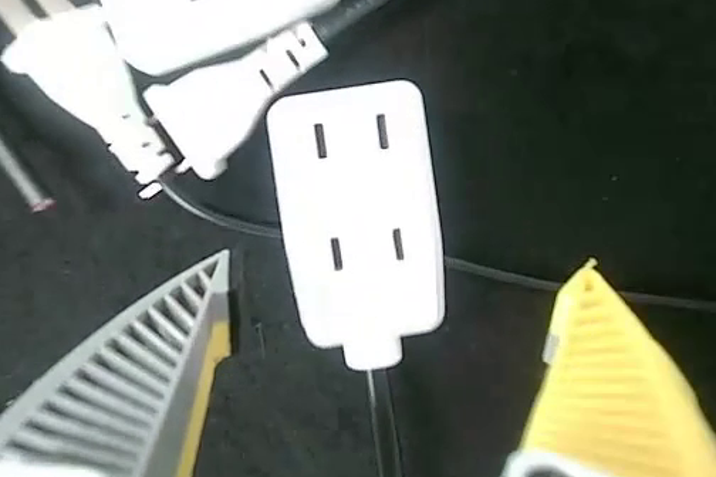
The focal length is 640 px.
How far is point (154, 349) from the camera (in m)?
0.101
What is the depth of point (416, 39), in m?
0.148
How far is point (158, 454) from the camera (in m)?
0.085
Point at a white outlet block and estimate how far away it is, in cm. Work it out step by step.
Pixel: (358, 212)
Endpoints: (342, 88), (379, 368)
Apparent span = √((379 - 342)² + (368 - 88)²) = 282 px
True span ≈ 5.5 cm
Distance from the camera = focal length · true span / apparent span = 640 · 5.5 / 282 = 12.5 cm
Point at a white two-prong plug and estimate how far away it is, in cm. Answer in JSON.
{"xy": [64, 53], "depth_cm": 14.0}
